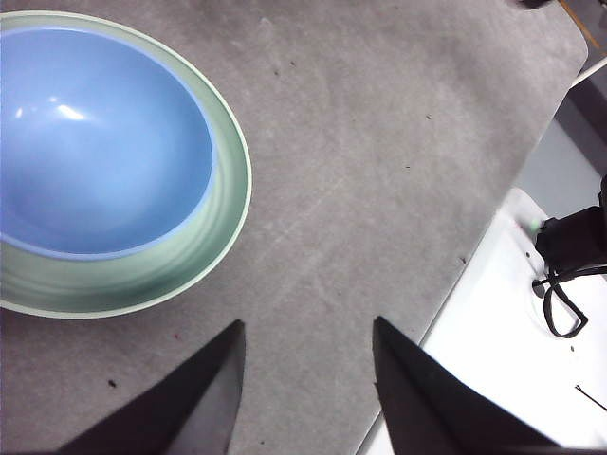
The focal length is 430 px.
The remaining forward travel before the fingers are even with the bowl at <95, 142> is 0.171 meters.
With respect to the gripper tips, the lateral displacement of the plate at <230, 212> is 0.054 meters to the left.
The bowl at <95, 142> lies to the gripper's left.
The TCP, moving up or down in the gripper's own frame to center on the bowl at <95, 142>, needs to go 0.026 meters up.
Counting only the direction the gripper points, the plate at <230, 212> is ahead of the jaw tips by 0.165 meters.
